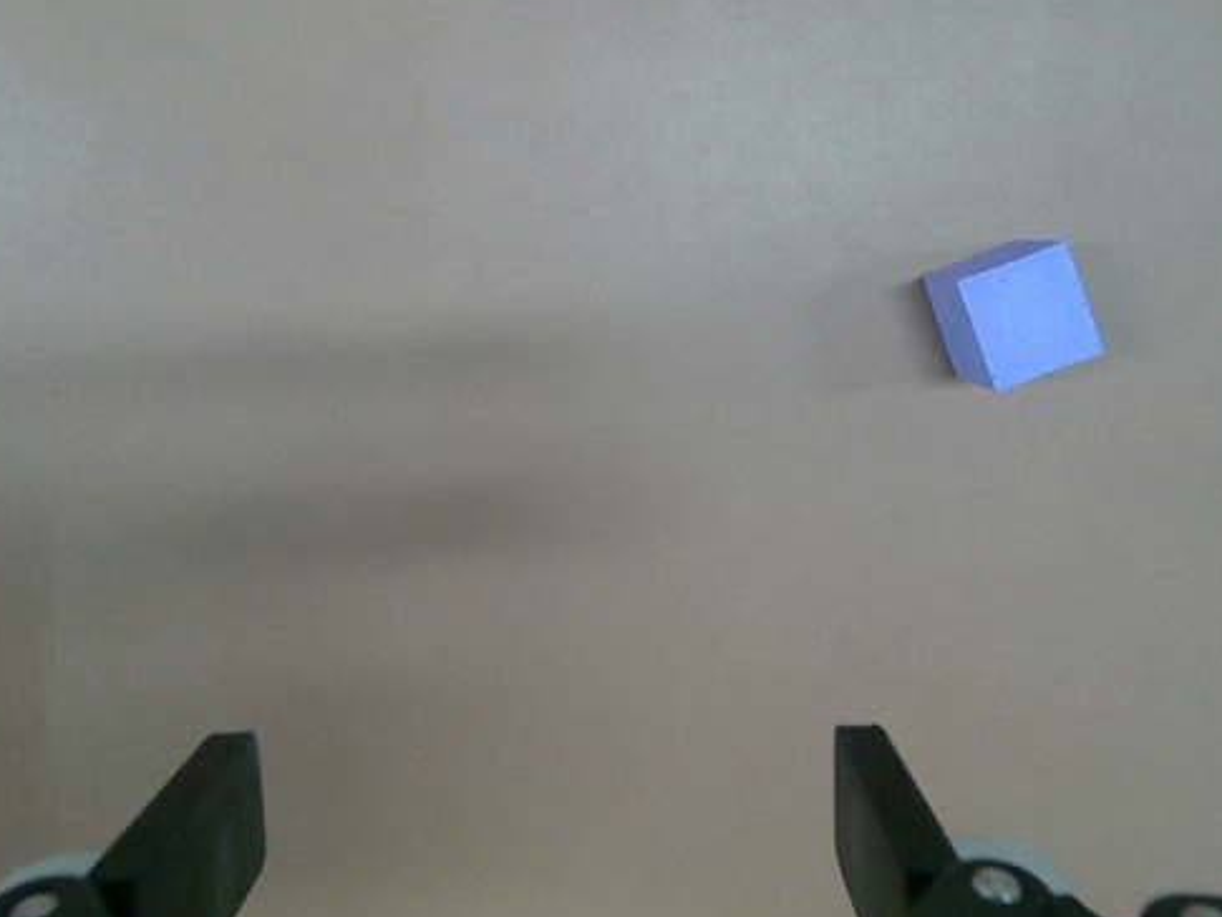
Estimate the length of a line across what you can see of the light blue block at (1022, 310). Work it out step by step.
Actual span ~ 7.4 cm
Edges: (943, 338), (1083, 289)
Apparent span = sqrt((1083 - 943)**2 + (338 - 289)**2) = 148 px
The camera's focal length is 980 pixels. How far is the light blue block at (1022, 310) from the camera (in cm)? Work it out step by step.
Distance from the camera = focal length * actual span / apparent span = 980 * 7.4 / 148 = 49.0 cm
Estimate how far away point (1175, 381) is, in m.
0.556
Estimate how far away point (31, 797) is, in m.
0.606
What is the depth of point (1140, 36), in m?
0.523
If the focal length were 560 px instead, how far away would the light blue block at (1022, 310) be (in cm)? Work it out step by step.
Distance from the camera = focal length * actual span / apparent span = 560 * 7.4 / 148 = 28.0 cm
